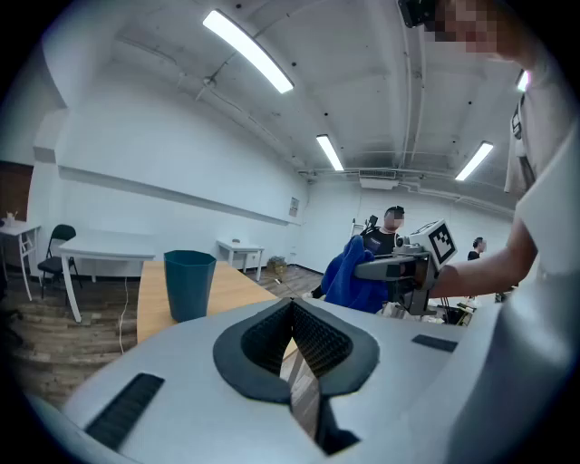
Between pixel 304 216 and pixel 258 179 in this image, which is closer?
pixel 258 179

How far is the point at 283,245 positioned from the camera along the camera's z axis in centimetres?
435.2

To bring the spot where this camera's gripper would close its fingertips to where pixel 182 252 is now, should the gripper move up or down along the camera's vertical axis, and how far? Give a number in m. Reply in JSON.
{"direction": "down", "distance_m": 0.049}

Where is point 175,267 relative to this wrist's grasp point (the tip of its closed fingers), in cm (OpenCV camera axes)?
(-44.4, 8.1, 31.1)

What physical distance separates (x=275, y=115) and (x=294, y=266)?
172.62 inches

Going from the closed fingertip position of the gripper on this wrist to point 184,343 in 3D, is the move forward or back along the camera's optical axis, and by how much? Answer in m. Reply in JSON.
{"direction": "back", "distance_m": 0.062}

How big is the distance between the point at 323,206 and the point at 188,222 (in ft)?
12.660

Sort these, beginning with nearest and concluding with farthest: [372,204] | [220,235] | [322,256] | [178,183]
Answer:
[178,183]
[220,235]
[372,204]
[322,256]

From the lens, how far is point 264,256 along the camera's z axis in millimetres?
3779

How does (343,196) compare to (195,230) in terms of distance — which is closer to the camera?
(195,230)

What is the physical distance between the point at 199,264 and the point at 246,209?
2514 millimetres

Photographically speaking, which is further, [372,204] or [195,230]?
[372,204]

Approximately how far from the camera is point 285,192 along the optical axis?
3.916m

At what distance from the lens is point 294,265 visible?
4.891m

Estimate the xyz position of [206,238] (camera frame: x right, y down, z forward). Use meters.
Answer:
(-1.651, 0.128, 2.429)

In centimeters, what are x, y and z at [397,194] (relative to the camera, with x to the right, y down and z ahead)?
(306.7, -109.5, 331.7)

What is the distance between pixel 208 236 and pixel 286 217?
7.663ft

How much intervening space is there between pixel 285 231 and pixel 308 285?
5.977ft

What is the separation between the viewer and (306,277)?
3.847 m

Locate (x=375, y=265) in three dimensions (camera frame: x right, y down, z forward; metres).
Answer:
(0.127, 0.051, 0.185)

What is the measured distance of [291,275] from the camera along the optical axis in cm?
374.1

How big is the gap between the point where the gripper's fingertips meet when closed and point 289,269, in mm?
4368

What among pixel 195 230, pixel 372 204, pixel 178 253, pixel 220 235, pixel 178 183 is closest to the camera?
pixel 178 253

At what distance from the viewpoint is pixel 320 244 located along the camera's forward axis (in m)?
4.481

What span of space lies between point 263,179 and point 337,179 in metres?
2.580

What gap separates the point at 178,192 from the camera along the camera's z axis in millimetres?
1869

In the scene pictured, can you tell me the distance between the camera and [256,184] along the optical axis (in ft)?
10.032
